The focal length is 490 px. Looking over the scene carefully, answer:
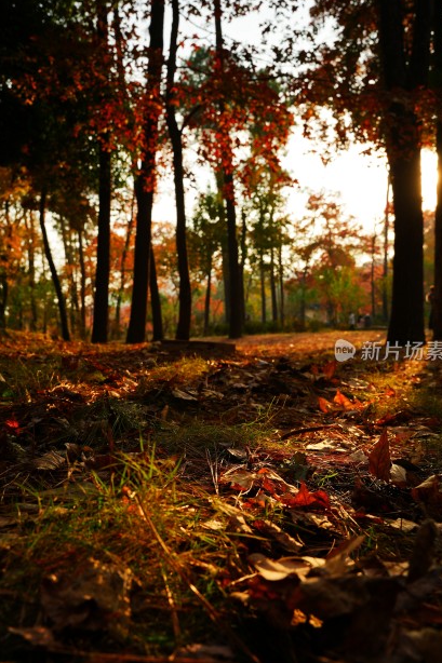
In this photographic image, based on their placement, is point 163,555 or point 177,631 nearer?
point 177,631

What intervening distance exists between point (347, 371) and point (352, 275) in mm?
39928

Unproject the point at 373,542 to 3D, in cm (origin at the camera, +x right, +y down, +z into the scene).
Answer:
(45, 63, 144)

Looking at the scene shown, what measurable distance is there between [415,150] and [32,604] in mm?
9239

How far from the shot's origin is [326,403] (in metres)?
3.36

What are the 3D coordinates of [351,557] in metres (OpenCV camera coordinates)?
(0.35, 0.61, 1.31)

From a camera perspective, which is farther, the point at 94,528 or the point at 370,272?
the point at 370,272

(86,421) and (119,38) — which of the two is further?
(119,38)

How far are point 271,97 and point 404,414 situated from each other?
19.1 ft

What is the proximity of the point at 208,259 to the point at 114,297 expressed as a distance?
11.5m

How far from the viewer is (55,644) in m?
0.85

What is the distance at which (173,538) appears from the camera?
1.23 meters

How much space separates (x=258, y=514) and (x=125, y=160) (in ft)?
46.4

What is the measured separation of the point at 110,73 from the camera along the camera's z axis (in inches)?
298

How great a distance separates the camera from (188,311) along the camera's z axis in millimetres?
12827

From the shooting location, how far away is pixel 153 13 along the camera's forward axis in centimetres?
1004

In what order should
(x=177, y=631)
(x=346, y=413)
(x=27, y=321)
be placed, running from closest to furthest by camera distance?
(x=177, y=631) → (x=346, y=413) → (x=27, y=321)

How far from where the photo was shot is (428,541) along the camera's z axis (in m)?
1.01

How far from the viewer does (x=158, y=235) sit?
3544cm

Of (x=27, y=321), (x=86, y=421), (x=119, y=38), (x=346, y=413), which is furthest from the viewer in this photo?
(x=27, y=321)

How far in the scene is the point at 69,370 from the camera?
4.10m

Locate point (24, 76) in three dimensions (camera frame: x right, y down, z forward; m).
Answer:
(-3.30, -4.28, 8.36)

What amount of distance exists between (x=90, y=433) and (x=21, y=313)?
87.6 ft
